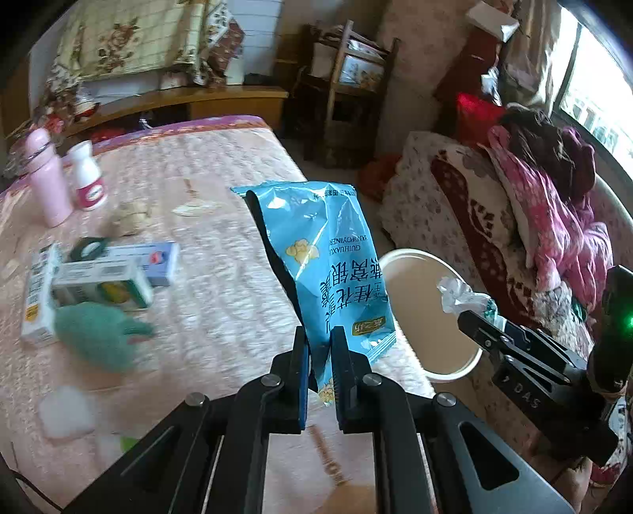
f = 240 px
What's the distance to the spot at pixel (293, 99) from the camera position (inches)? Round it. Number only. 51
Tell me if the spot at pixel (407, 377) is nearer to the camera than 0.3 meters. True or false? True.
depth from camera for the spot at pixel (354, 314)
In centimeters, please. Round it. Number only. 13
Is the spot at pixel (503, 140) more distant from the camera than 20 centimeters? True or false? True.
